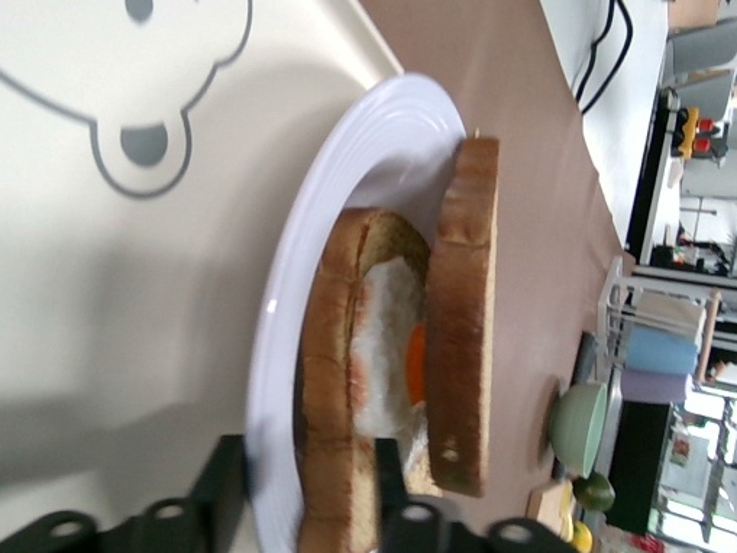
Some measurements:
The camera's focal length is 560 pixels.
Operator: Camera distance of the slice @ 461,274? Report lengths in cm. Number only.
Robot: 19.0
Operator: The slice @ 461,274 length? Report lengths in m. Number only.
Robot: 0.151
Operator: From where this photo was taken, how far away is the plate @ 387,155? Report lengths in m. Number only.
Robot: 0.214
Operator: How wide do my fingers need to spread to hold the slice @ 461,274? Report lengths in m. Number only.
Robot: 0.023
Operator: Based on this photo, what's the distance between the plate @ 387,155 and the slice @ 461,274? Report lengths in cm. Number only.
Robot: 5.6
